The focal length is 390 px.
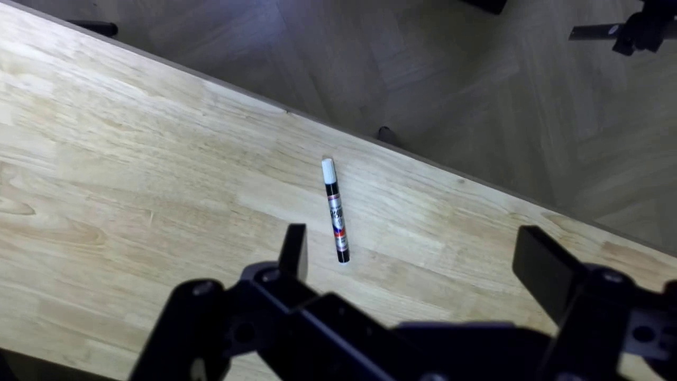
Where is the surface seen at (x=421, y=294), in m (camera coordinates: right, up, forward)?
(0.115, -0.146, 0.556)

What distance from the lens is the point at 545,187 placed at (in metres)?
1.240

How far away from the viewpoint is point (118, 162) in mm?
490

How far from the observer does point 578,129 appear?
3.856 feet

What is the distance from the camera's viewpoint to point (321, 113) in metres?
1.167

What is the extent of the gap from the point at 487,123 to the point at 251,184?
897 millimetres

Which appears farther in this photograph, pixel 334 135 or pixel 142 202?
pixel 142 202

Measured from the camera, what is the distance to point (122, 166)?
19.38 inches

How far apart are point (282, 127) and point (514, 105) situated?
0.918 m

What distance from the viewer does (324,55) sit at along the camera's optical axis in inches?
43.73

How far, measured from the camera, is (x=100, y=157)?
1.604ft

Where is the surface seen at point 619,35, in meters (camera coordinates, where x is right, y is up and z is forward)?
(0.313, 0.178, 0.438)

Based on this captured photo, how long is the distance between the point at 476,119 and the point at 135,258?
3.230 ft

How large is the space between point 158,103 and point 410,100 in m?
0.825

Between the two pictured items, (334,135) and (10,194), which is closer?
(334,135)

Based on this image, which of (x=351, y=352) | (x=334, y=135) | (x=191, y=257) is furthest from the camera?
(x=191, y=257)

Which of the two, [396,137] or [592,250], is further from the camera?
[396,137]

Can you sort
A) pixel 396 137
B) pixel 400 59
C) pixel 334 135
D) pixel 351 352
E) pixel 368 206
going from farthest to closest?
pixel 396 137 > pixel 400 59 > pixel 368 206 > pixel 334 135 > pixel 351 352

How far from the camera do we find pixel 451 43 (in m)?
1.096

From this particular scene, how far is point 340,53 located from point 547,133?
66.9cm

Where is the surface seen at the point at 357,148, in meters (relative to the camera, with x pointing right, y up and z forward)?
(0.021, 0.055, 0.476)

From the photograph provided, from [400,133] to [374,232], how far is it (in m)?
0.719

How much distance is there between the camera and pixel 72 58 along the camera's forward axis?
446 millimetres
